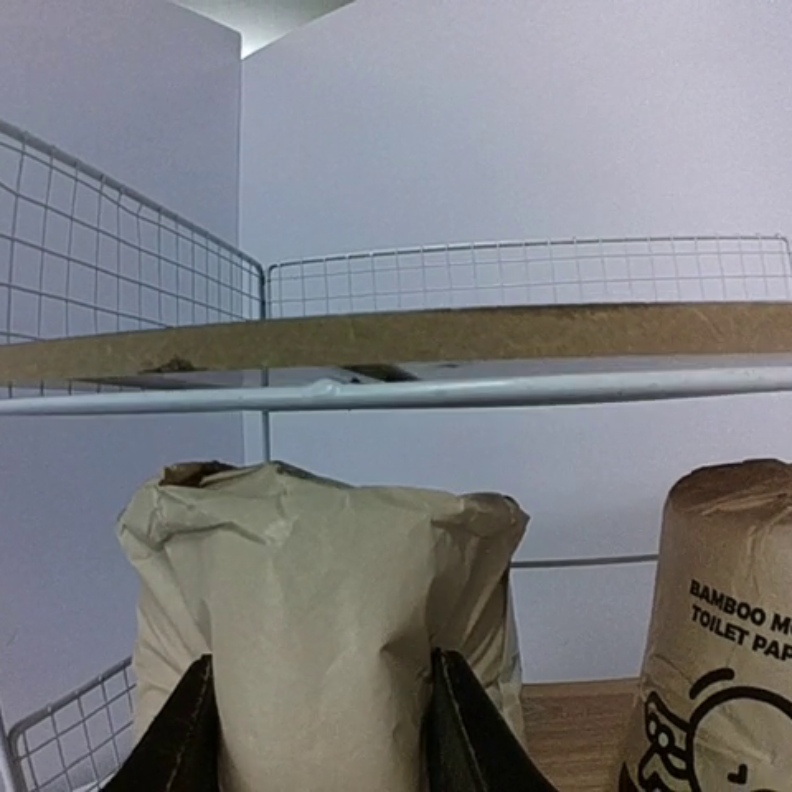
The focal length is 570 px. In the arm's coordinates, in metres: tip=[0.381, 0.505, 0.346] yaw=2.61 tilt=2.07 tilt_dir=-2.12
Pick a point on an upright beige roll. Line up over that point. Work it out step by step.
Upright beige roll: at (324, 578)
Going straight down, the gripper lands at: (323, 686)
Offset right in the picture ≈ 0.001 m
Offset up in the picture ≈ -0.016 m, ignoring height (the point only appears above the landing spot because of the viewpoint)
Picture right, in the arm's axes = (cos(yaw), sin(yaw)) = (cos(2.61), sin(2.61)) = (-0.862, 0.507)
Picture up, in the arm's axes = (-sin(yaw), cos(yaw)) = (-0.507, -0.862)
Move = offset right × picture right + offset up × picture up = 0.001 × (-0.862, 0.507) + (-0.016) × (-0.507, -0.862) = (0.007, 0.014) m
Goal = tip + move = (0.381, 0.505) + (0.007, 0.014) = (0.388, 0.519) m
Length of the move = √(0.007² + 0.014²) = 0.016 m
Lined up before moving (within 0.02 m)? 0.016 < 0.02, so yes
